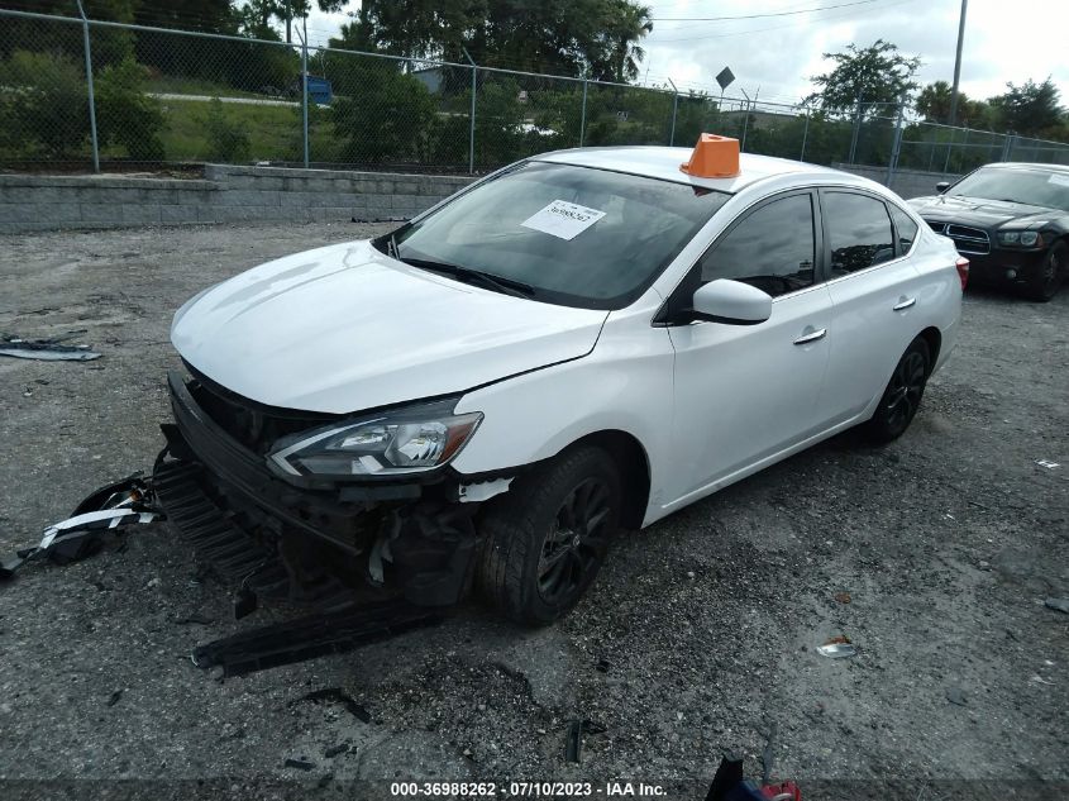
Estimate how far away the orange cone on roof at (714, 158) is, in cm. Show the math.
Opposite edges: (681, 165), (739, 165)
Actual span ≈ 27.4 cm
Span in pixels = 739 − 681 = 58 px
Focal length ≈ 830 px
Distance = focal length × actual span / span in pixels = 830 × 27.4 / 58 = 392.1 cm
